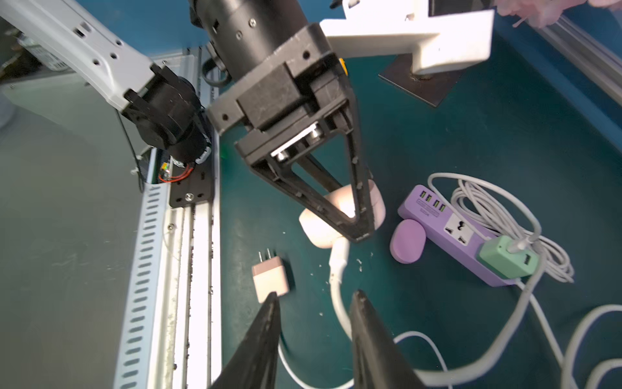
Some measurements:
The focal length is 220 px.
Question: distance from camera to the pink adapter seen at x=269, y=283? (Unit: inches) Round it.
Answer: It's roughly 12 in from the lens.

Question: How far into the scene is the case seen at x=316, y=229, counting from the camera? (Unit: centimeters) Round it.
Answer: The case seen at x=316, y=229 sits about 15 cm away.

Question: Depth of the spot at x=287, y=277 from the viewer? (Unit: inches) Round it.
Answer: Approximately 13 in.

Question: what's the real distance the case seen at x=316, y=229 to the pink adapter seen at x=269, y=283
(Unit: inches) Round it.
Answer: About 7 in, straight-line.

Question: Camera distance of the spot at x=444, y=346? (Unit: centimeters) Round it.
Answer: Roughly 28 cm.

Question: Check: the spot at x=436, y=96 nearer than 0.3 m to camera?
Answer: nope

